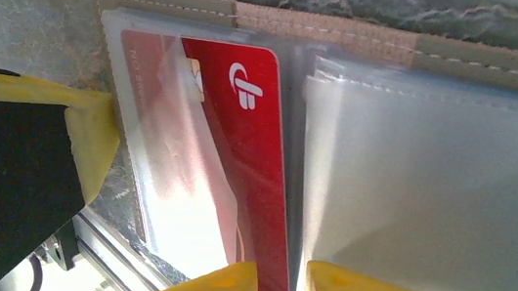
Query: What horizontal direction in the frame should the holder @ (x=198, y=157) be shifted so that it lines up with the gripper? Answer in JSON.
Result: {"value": "right"}
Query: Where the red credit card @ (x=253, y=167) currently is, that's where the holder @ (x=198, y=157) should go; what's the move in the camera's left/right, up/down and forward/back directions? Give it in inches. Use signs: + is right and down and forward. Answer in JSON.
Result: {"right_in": 0.7, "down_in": 0.1, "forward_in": -0.6}
